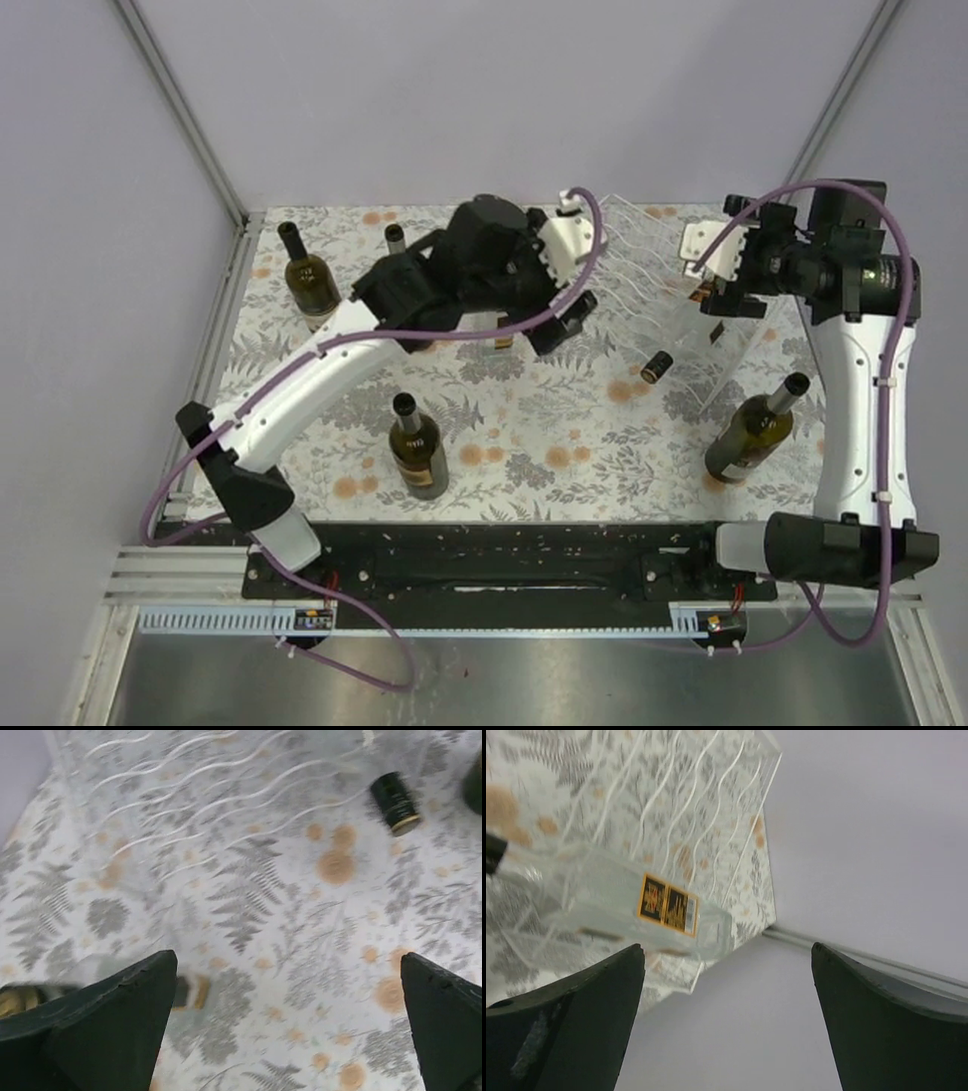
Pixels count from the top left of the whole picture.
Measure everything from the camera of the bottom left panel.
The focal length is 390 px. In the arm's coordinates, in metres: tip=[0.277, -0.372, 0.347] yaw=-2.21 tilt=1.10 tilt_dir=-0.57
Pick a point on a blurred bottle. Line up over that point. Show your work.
Blurred bottle: at (17, 999)
Going straight down, the gripper lands at: (324, 986)
Gap right in the picture ≈ -0.163 m
Gap up in the picture ≈ -0.018 m
Picture right, in the arm's axes = (cos(yaw), sin(yaw)) = (cos(-2.21), sin(-2.21)) = (-0.597, -0.803)
Picture up, in the arm's axes = (-sin(yaw), cos(yaw)) = (0.803, -0.597)
Move = gap right * picture right + gap up * picture up = -0.163 * (-0.597, -0.803) + (-0.018) * (0.803, -0.597) = (0.083, 0.142) m
New position = tip + move = (0.277, -0.372) + (0.083, 0.142) = (0.360, -0.230) m
Distance to move = sqrt(0.083^2 + 0.142^2) = 0.164 m
Lined up to begin with (within 0.02 m)? 0.164 >= 0.02, so no
